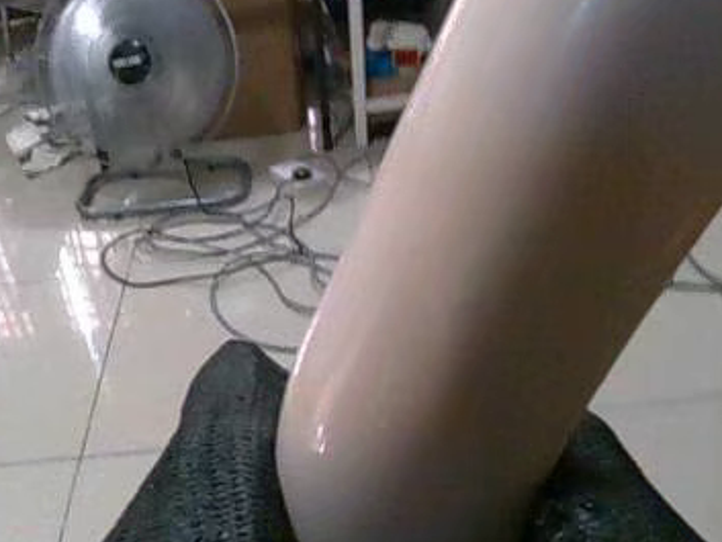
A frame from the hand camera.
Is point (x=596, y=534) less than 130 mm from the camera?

yes

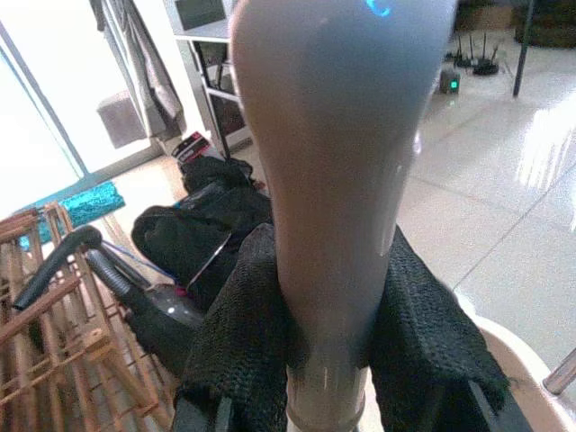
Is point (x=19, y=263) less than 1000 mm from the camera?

yes

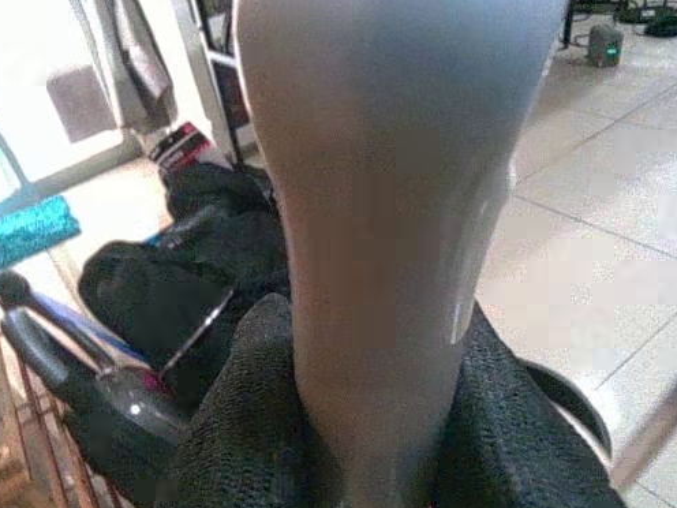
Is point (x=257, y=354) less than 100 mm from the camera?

yes

